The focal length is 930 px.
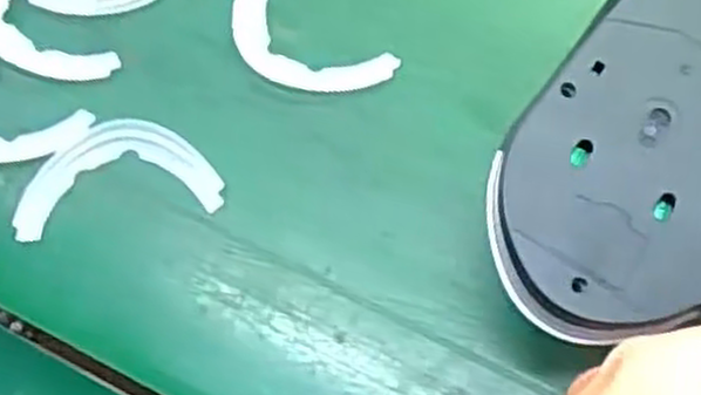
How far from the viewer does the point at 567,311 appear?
229 mm

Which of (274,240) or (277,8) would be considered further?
(277,8)

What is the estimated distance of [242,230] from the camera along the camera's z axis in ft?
0.966

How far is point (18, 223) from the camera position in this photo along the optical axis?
0.999 feet

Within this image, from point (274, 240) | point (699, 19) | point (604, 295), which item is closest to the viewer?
point (604, 295)

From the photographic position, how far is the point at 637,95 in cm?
25.1

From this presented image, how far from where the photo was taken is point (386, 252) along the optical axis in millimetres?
288

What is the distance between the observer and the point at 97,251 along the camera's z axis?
0.299m

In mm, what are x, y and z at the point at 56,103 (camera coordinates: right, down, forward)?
(-98, -31, 323)

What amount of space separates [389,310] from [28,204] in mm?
122

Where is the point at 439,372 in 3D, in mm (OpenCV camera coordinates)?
(26, 51, 270)

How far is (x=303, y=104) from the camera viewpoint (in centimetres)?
31.3

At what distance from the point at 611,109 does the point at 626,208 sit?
28 mm

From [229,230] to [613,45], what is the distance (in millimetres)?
128

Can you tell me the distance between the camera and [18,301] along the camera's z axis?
11.69 inches

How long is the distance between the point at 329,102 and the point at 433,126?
36 mm

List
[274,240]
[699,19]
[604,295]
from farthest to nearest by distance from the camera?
[274,240]
[699,19]
[604,295]

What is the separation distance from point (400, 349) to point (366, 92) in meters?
0.090

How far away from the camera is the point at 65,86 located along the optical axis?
0.325 m

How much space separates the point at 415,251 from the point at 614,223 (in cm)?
7.0

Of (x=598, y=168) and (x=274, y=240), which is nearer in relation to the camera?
(x=598, y=168)

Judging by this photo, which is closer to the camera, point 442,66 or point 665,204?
point 665,204

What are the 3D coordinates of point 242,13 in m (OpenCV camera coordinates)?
(-0.037, -0.063, 0.328)
